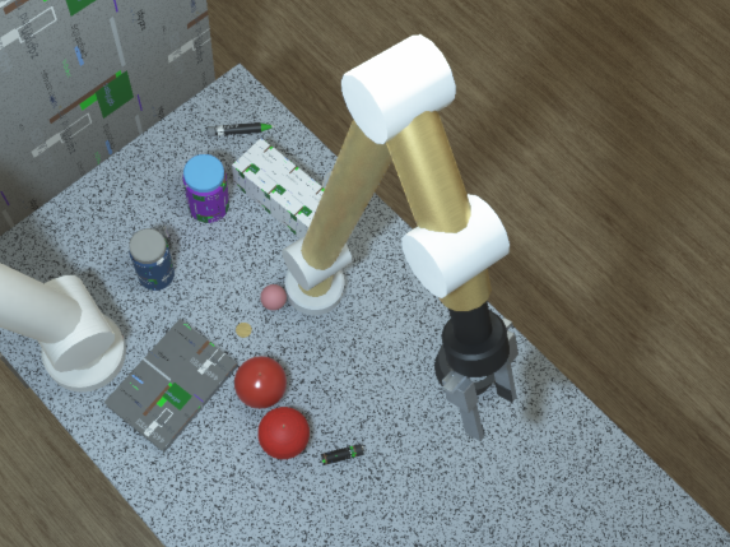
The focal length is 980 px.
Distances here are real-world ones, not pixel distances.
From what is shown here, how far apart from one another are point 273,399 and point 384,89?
0.732m

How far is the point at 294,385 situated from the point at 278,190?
0.322 m

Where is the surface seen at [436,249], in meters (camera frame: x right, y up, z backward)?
(0.069, 0.024, -0.951)

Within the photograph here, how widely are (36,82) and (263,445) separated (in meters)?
0.684

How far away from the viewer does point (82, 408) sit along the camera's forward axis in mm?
1530

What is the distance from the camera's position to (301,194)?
1.621 m

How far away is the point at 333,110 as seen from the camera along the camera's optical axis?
280.3 centimetres

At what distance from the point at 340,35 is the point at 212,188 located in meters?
1.476

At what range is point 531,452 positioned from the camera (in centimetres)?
156.0

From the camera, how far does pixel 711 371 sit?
101.89 inches

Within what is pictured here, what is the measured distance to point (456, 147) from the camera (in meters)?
2.787

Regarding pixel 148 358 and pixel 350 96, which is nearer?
pixel 350 96

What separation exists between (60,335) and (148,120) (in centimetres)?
67.4

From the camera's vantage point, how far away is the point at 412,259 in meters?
1.001

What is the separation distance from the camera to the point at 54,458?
237.2 centimetres

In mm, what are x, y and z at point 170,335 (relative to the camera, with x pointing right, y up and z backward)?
(-311, -99, -1564)

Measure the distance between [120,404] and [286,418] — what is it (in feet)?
0.861

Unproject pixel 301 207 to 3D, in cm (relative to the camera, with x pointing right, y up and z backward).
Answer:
(-10.5, 10.9, -161.2)

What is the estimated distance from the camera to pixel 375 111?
899 mm
